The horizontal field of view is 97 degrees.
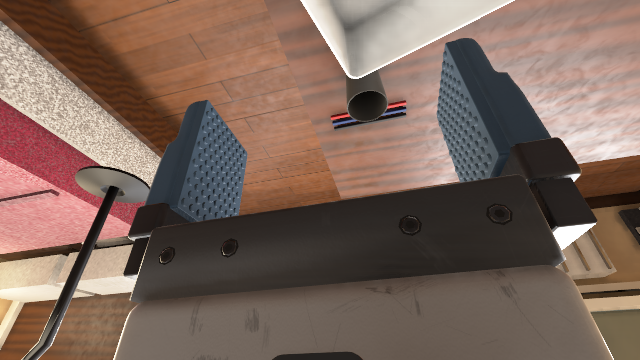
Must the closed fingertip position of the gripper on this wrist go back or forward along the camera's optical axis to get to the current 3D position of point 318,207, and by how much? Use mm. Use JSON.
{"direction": "back", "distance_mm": 57}

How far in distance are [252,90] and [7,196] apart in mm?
1066

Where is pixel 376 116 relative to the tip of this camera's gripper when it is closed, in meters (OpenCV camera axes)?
(0.097, -0.081, 0.383)

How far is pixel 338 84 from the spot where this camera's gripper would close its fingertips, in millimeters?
457

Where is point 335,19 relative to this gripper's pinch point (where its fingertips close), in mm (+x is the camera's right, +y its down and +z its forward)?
(19, -202, 291)

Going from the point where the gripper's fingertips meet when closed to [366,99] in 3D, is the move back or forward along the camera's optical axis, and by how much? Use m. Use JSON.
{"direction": "forward", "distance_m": 0.412}

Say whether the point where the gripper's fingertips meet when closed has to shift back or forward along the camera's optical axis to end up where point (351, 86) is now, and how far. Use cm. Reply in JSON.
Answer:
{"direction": "forward", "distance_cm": 35.8}

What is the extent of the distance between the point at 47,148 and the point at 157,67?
598mm

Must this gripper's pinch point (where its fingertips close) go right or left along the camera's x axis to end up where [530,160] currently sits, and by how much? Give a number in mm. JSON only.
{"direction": "right", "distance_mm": 47}

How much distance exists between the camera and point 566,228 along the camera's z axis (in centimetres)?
6.2

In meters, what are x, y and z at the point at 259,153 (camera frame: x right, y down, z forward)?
(-0.411, -0.180, 1.944)

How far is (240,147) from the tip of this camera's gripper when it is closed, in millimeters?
48

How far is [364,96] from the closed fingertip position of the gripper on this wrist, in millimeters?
444

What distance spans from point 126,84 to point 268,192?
4.153 ft

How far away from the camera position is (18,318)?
5.893 ft

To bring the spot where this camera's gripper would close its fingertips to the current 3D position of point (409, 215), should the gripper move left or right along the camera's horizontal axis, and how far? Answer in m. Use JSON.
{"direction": "right", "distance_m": 0.016}

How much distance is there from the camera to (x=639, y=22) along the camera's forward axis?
46.9cm

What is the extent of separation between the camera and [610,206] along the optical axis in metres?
2.488

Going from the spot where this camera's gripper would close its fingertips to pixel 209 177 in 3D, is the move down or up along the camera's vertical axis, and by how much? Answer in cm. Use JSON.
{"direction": "down", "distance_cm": 3.1}

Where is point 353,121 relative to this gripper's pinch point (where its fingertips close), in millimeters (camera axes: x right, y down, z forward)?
(70, -96, 501)
